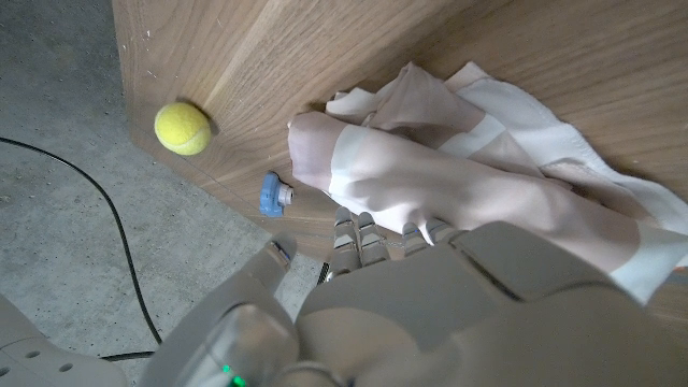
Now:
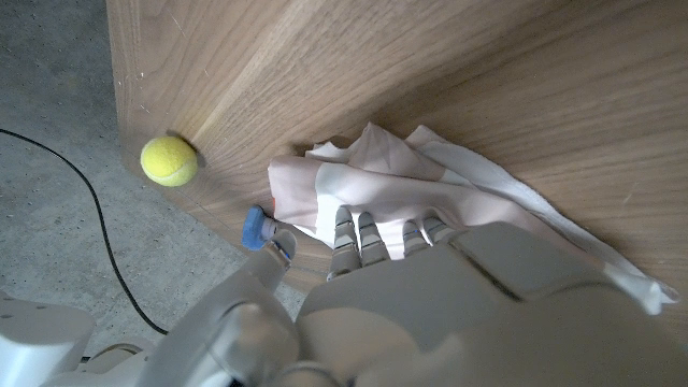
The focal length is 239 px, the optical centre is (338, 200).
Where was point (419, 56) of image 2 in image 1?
out of view
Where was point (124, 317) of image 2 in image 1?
[151, 288]
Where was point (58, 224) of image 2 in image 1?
[78, 202]
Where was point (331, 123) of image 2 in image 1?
[357, 67]
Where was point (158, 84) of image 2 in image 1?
[166, 42]
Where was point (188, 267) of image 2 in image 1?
[205, 239]
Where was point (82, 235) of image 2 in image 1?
[102, 213]
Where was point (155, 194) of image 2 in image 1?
[166, 169]
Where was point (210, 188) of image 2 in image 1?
[223, 157]
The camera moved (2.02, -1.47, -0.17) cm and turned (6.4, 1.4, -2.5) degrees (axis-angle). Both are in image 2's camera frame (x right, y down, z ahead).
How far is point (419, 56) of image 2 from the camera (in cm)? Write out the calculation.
Match in image 1: out of view, so can't triangulate
Depth ≈ 13.3 cm
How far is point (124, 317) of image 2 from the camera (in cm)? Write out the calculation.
Match in image 1: (151, 288)
Lens distortion: small, but non-square pixels can throw off triangulation
Depth ≈ 92.0 cm
